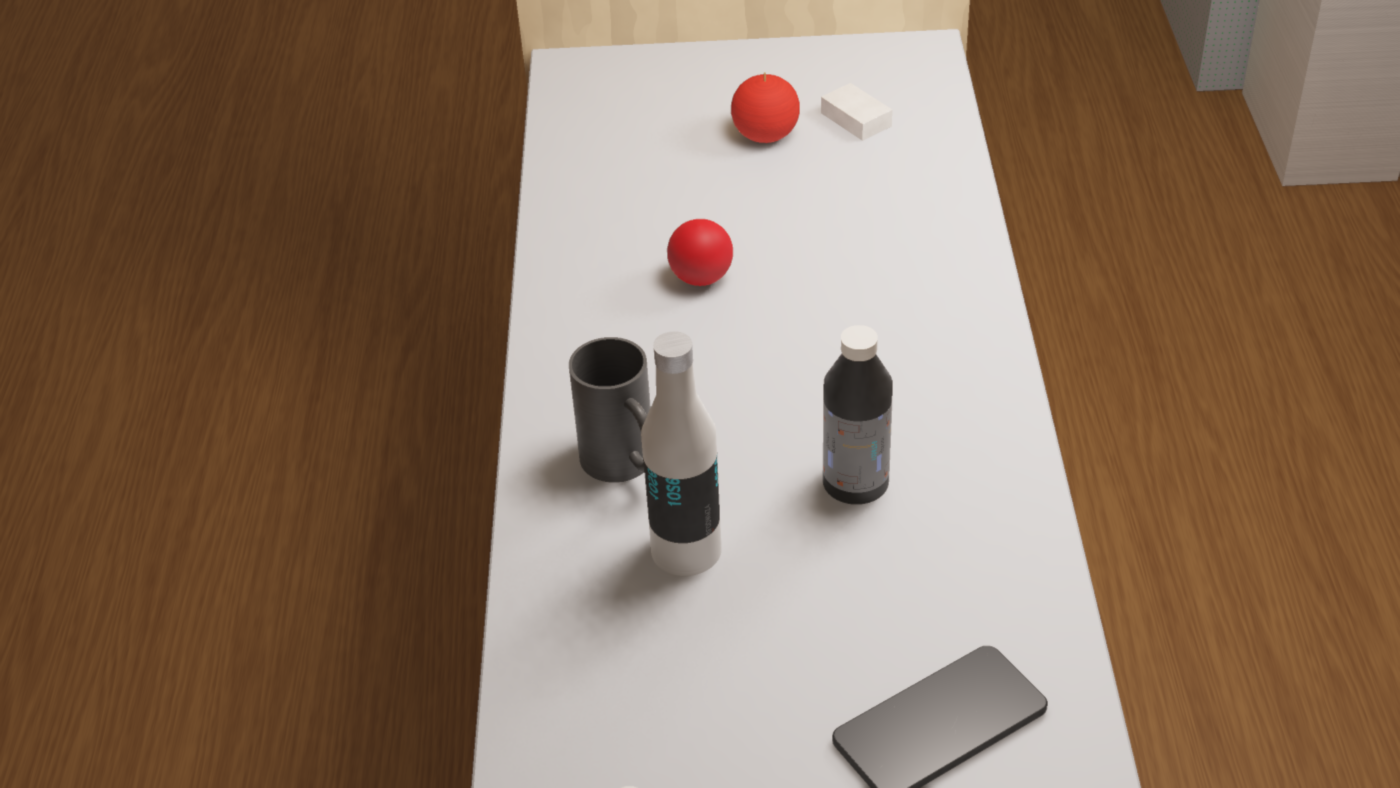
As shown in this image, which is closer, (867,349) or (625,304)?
(867,349)

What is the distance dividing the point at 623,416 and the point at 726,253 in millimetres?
280

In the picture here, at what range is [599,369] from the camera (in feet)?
5.332

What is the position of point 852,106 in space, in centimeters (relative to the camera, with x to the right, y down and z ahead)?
(16.6, -31.3, 201.1)

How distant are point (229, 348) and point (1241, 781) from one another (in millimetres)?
1656

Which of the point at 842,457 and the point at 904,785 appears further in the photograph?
the point at 842,457

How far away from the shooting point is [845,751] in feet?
4.589

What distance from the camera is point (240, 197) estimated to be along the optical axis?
3237mm

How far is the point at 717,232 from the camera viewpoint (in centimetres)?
179.3

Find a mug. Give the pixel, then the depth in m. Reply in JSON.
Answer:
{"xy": [610, 407], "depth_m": 1.571}

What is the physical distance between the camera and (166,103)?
136.52 inches

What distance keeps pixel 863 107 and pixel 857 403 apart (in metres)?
0.585

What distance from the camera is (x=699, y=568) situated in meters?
1.544

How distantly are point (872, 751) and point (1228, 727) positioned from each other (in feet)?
3.518

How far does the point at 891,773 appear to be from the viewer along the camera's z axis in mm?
1382

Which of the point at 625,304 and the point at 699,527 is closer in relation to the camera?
the point at 699,527

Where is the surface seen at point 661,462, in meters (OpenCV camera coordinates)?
(-0.030, 0.054, 1.462)

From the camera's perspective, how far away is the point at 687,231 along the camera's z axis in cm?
179.1
